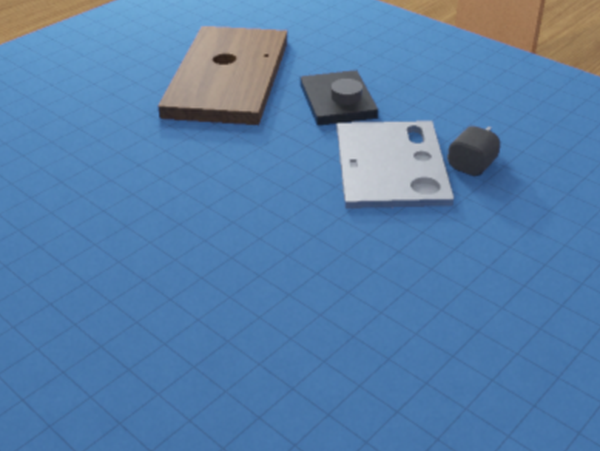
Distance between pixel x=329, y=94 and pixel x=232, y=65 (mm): 141
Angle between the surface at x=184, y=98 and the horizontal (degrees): 0
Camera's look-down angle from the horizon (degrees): 39
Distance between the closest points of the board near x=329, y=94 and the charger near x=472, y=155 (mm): 113
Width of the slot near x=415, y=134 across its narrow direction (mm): 18
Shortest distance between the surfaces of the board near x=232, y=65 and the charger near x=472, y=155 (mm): 226
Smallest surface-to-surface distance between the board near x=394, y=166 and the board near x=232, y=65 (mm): 93
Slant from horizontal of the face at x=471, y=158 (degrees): 89
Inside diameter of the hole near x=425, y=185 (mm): 31
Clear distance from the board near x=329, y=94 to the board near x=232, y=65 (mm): 34
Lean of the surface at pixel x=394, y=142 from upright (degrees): 90
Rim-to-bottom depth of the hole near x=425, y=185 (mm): 8
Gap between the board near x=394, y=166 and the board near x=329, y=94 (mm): 14
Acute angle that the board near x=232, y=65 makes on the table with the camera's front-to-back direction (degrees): 9
